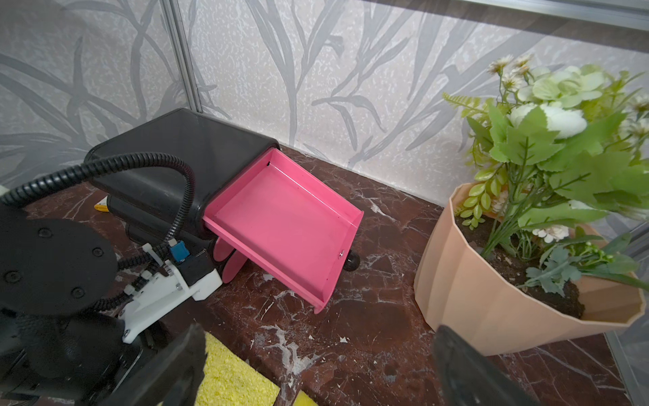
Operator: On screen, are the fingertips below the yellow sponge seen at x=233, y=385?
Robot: No.
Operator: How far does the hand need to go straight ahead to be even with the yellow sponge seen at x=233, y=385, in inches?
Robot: Around 3.7in forward.
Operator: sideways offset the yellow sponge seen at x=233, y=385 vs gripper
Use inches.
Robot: 4.1in left or so.
